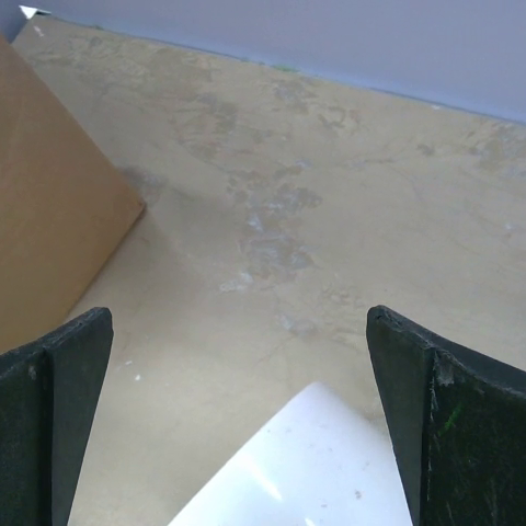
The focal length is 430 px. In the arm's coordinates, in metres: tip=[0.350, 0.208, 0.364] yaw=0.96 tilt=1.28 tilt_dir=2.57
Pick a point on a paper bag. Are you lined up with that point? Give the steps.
Paper bag: pixel (9, 208)
Going straight down, the gripper lands at: (292, 402)
Error right in the image ≈ -0.218 m
Error up in the image ≈ 0.142 m
Image right, in the arm's axes = (cos(yaw), sin(yaw)) = (cos(0.96), sin(0.96)) = (0.574, 0.819)
Image up, in the arm's axes = (-sin(yaw), cos(yaw)) = (-0.819, 0.574)
Move = error right × image right + error up × image up = -0.218 × (0.574, 0.819) + 0.142 × (-0.819, 0.574) = (-0.241, -0.097) m
Goal = tip + move = (0.350, 0.208) + (-0.241, -0.097) = (0.109, 0.111) m
Distance to move = √((-0.241)² + (-0.097)²) = 0.260 m
Lined up (within 0.02 m)? 0.260 ≥ 0.02, so no
